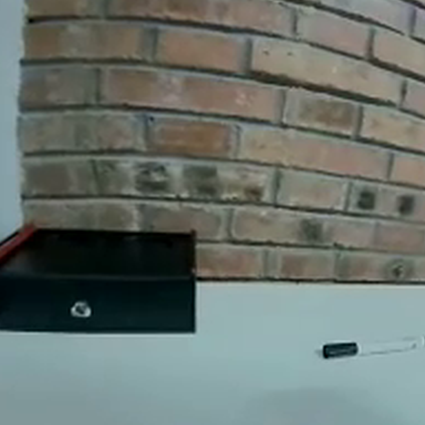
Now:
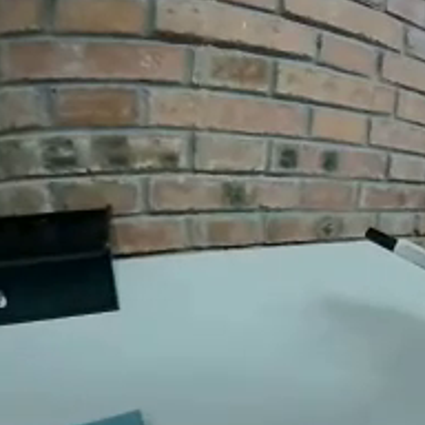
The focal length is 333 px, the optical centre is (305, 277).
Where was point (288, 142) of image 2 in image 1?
[368, 185]
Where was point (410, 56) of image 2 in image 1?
out of view
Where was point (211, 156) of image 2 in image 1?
[293, 192]
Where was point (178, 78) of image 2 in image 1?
[269, 117]
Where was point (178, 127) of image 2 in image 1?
[265, 163]
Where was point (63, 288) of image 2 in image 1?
[144, 306]
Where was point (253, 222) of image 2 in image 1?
[326, 259]
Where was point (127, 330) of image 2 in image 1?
[202, 353]
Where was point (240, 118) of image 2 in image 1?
[323, 158]
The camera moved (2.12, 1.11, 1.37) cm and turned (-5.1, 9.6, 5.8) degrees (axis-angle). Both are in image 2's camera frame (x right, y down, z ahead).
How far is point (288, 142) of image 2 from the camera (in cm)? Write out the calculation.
Match in image 1: (368, 185)
Lens distortion: too large to triangulate
Depth ~ 49.9 cm
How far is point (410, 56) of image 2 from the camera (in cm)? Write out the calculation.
Match in image 1: out of view, so can't triangulate
Depth ~ 52.9 cm
